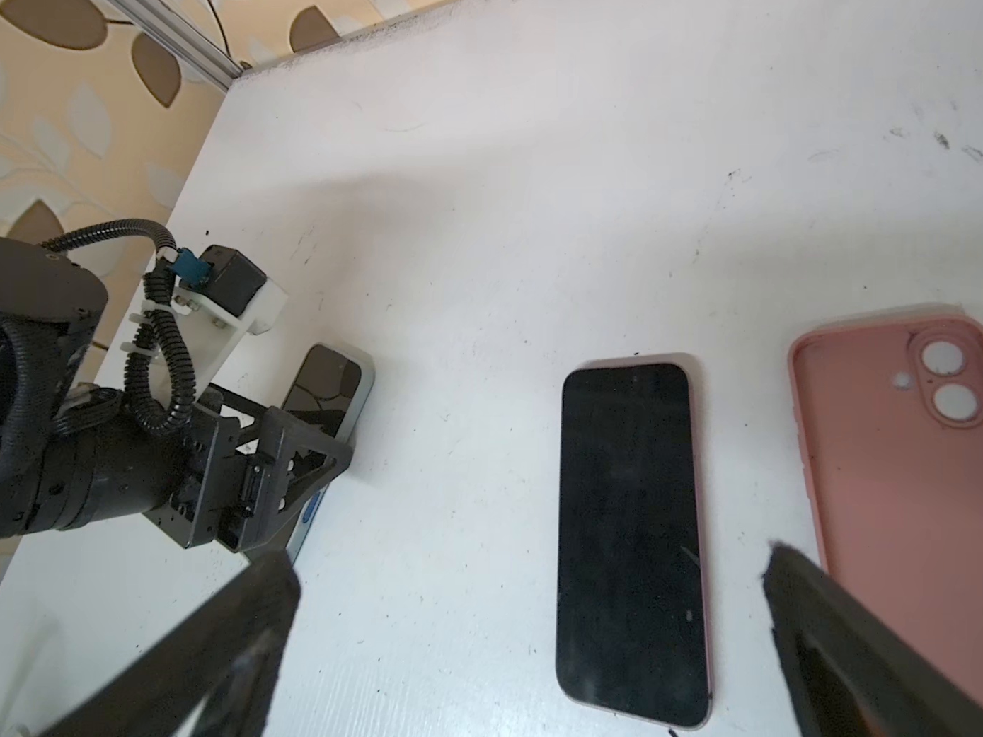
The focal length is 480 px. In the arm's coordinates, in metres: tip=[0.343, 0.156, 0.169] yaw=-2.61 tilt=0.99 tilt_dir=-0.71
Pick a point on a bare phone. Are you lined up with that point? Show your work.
Bare phone: at (631, 533)
Going straight down, the gripper lands at: (675, 569)
Gap right in the image ≈ -0.019 m
Gap up in the image ≈ 0.015 m
Image right, in the arm's axes = (cos(yaw), sin(yaw)) = (cos(-2.61), sin(-2.61)) = (-0.862, -0.507)
Image up, in the arm's axes = (-sin(yaw), cos(yaw)) = (0.507, -0.862)
Move = gap right × image right + gap up × image up = -0.019 × (-0.862, -0.507) + 0.015 × (0.507, -0.862) = (0.024, -0.003) m
New position = tip + move = (0.343, 0.156) + (0.024, -0.003) = (0.367, 0.153) m
Length of the move = √(0.024² + (-0.003)²) = 0.024 m
Lined up (within 0.02 m)? 0.024 ≥ 0.02, so no
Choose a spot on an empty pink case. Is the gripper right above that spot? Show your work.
Empty pink case: at (921, 519)
Going straight down, the gripper lands at: (675, 569)
Gap right in the image ≈ 0.098 m
Gap up in the image ≈ 0.018 m
Image right, in the arm's axes = (cos(yaw), sin(yaw)) = (cos(-2.61), sin(-2.61)) = (-0.862, -0.507)
Image up, in the arm's axes = (-sin(yaw), cos(yaw)) = (0.507, -0.862)
Move = gap right × image right + gap up × image up = 0.098 × (-0.862, -0.507) + 0.018 × (0.507, -0.862) = (-0.075, -0.065) m
New position = tip + move = (0.343, 0.156) + (-0.075, -0.065) = (0.268, 0.091) m
Length of the move = √((-0.075)² + (-0.065)²) = 0.099 m
Lined up (within 0.02 m)? 0.099 ≥ 0.02, so no
